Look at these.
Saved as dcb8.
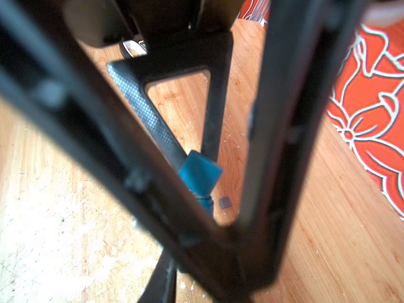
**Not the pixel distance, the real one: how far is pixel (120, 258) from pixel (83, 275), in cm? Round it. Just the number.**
4

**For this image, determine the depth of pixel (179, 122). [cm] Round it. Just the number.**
32

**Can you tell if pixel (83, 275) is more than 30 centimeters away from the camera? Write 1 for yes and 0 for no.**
0

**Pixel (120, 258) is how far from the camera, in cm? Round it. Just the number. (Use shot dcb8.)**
20

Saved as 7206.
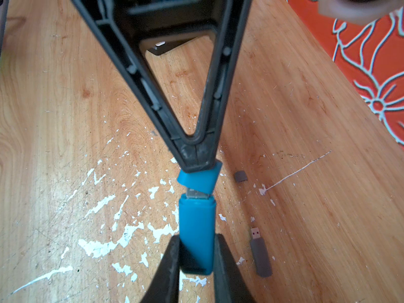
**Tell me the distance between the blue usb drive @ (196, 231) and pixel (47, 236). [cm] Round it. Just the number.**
21

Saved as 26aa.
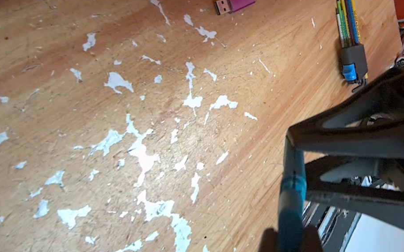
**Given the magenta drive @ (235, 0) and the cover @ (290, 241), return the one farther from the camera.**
magenta drive

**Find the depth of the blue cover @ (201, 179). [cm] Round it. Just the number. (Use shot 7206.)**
9

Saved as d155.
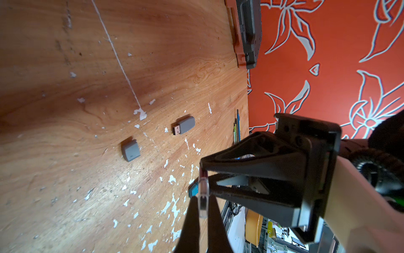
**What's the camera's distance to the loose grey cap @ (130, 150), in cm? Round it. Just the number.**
14

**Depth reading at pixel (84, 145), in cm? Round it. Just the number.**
11

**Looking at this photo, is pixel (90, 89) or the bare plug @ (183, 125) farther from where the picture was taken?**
bare plug @ (183, 125)

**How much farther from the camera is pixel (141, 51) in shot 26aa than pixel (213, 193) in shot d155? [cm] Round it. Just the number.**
10

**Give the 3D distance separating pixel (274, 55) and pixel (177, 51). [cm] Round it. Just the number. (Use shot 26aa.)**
11

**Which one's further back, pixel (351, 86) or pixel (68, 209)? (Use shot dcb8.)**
pixel (351, 86)

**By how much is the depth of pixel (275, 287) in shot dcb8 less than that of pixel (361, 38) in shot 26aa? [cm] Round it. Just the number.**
17

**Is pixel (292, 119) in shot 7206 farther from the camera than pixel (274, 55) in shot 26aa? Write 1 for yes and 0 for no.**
1

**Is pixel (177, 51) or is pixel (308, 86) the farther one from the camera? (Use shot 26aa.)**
pixel (308, 86)

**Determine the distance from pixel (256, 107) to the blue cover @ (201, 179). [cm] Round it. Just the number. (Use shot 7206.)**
29

